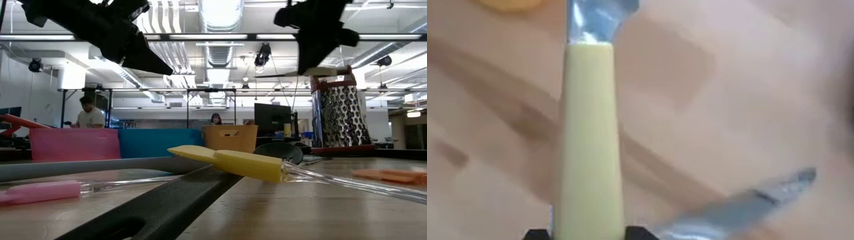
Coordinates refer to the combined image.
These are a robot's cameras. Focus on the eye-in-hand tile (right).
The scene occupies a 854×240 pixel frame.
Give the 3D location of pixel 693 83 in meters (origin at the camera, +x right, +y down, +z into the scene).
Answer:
(0.030, -0.021, 0.318)

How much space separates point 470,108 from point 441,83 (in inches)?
0.89

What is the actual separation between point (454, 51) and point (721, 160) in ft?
0.559

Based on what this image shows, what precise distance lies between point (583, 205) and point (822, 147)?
25.6 centimetres

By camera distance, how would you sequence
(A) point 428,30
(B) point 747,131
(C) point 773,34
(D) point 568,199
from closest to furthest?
1. (D) point 568,199
2. (A) point 428,30
3. (B) point 747,131
4. (C) point 773,34

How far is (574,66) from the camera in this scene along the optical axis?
10.4cm

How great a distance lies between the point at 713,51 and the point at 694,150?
6.4 centimetres

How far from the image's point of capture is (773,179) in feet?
1.025

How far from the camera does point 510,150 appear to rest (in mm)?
279

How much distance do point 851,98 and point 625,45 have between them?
144mm

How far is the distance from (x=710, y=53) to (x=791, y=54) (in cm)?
5.2

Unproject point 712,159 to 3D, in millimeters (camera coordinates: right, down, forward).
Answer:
(41, 24, 307)

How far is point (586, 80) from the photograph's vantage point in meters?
0.104

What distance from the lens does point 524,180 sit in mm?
276

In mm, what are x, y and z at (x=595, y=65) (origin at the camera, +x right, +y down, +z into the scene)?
(-10, -11, 105)

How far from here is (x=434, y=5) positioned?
11.45 inches

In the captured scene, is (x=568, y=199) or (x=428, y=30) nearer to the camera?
(x=568, y=199)

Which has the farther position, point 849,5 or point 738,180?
point 849,5

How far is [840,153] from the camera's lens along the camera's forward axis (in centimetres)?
32.8

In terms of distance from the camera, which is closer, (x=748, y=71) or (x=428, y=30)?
(x=428, y=30)

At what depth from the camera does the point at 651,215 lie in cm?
28.9

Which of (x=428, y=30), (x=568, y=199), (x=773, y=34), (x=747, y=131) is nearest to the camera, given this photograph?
(x=568, y=199)

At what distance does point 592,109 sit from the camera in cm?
10.3
